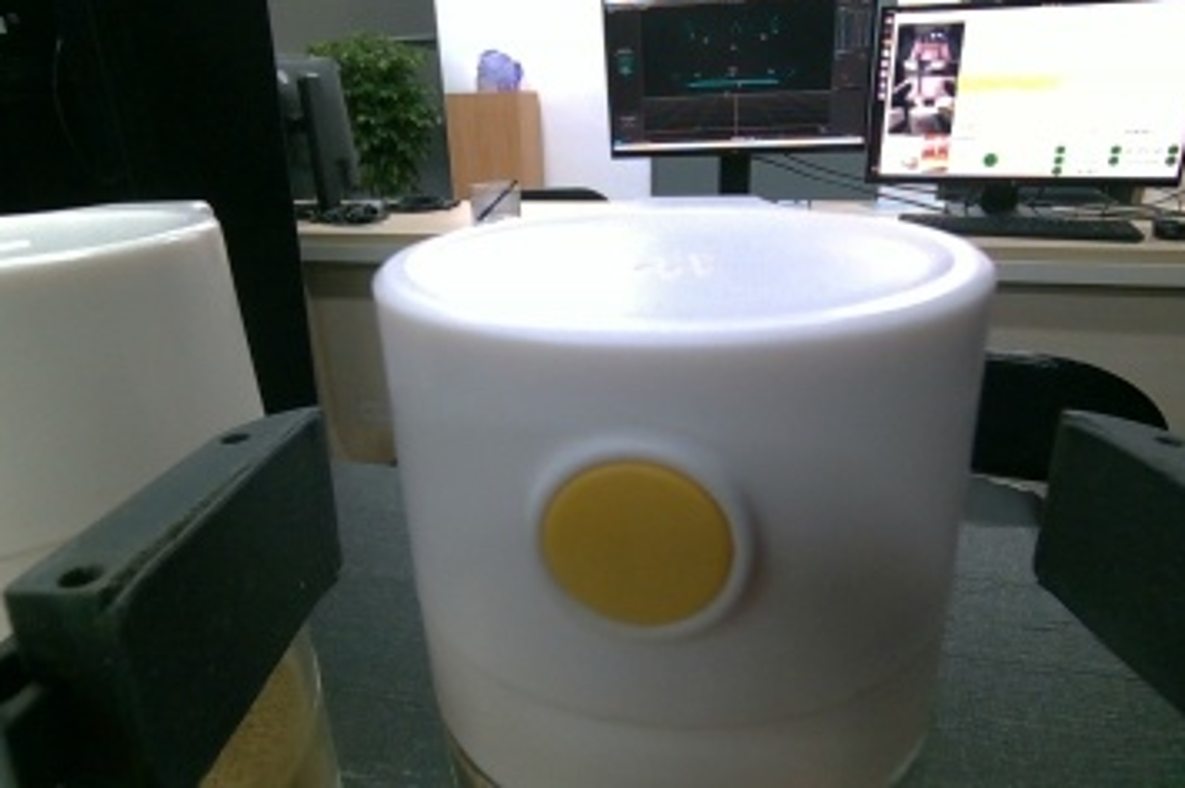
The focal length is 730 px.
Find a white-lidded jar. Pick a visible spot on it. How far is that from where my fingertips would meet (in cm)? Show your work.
Where the fingertips would meet: at (676, 427), depth ≈ 11.2 cm
White-lidded jar: at (685, 372), depth ≈ 4.8 cm
Ahead = object depth - fingertip depth = 4.8 - 11.2 = -6.4 cm
Right of the fingertips ≈ -0.4 cm
Down from the fingertips ≈ -0.7 cm
Straight-line distance = √(ahead² + right² + down²) = √((-6.4)² + (-0.4)² + (-0.7)²) = 6.5 cm
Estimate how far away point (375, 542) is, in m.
0.257
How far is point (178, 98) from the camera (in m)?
1.241
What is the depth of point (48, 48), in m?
1.250
